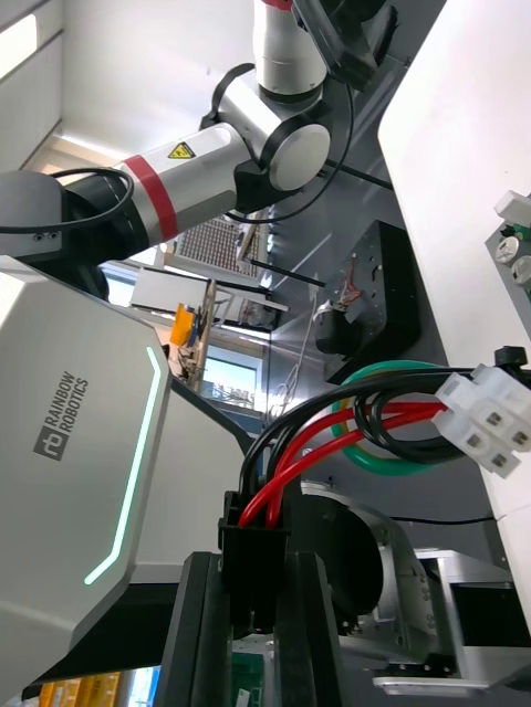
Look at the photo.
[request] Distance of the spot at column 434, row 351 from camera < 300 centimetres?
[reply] Yes
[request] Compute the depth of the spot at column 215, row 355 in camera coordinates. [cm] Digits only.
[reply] 413.5
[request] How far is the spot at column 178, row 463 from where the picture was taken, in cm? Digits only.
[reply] 31.6
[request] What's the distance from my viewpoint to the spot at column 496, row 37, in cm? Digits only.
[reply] 64.1
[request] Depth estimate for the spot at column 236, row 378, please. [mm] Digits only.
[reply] 4033
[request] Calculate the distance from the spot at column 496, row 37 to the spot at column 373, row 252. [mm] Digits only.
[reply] 1520
